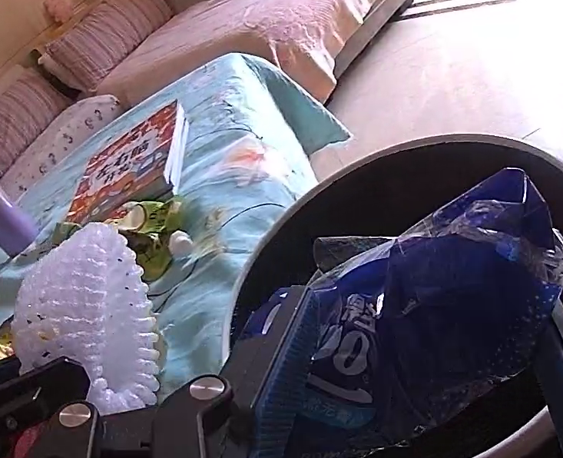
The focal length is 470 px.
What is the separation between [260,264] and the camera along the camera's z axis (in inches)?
11.16

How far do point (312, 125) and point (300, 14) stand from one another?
2.284ft

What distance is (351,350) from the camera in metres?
0.11

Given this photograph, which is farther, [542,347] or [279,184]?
[279,184]

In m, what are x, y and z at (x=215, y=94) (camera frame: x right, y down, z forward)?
(-0.094, -0.175, 0.614)

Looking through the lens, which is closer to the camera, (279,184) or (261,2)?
(279,184)

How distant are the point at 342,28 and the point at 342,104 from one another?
0.854 ft

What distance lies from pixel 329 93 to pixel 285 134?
91.5 centimetres

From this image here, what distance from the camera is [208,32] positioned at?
1.56 m

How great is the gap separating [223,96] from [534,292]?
0.55 metres

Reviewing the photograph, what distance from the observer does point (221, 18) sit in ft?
5.33

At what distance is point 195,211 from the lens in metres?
0.40

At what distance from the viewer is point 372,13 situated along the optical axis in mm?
1634

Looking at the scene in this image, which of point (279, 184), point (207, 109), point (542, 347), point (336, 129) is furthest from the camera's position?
point (336, 129)

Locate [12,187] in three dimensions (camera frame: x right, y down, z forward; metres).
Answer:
(-1.093, -0.124, 1.666)

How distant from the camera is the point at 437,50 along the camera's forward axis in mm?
1460

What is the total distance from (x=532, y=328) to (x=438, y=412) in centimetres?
3.2

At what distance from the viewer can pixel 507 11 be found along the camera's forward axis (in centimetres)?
142.6

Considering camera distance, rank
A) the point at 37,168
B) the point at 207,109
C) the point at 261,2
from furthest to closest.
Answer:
the point at 37,168
the point at 261,2
the point at 207,109

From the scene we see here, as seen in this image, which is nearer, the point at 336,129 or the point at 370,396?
the point at 370,396

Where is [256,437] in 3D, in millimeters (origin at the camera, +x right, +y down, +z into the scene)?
(-6, 36, 78)

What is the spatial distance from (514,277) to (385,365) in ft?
0.12

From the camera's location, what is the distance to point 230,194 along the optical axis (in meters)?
0.40
